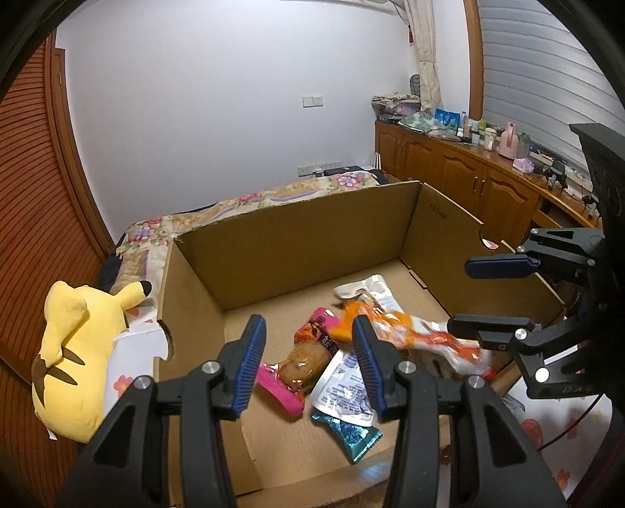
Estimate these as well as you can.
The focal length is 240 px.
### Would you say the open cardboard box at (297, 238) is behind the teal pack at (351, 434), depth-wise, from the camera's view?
yes

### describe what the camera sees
Black gripper fingers with blue tips reach over an open cardboard box of packaged snacks, with a yellow plush toy to the left and a wooden cabinet in the background.

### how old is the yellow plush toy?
Can't tell its age from a photo.

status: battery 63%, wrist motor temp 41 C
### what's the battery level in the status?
The battery is at 63%.

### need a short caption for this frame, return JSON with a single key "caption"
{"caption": "Robot gripper over a cardboard box of snack packets"}

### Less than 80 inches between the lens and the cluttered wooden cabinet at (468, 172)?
yes

